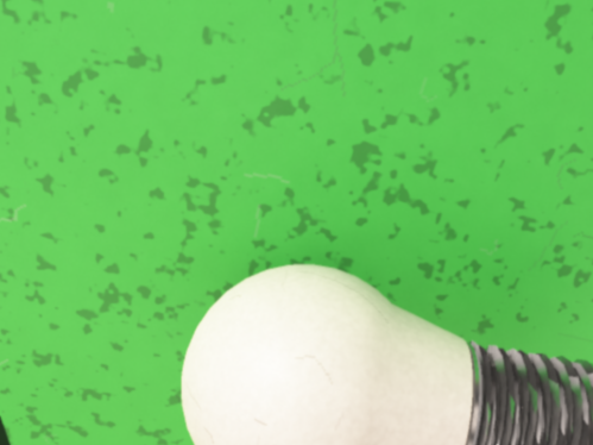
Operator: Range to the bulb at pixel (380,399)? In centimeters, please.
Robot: About 7.7 centimeters
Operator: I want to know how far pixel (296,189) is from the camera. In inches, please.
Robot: About 3.6 inches
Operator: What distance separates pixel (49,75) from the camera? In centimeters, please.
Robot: About 8.6 centimeters
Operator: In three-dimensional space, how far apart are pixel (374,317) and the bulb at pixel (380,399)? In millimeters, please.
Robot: About 9 millimeters
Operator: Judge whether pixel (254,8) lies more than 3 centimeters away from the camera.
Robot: Yes
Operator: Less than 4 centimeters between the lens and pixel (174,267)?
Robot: No
